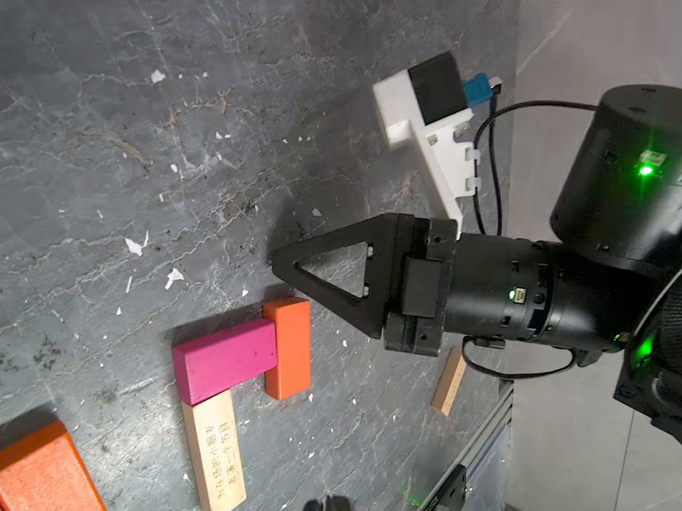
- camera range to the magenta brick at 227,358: 8.3 inches
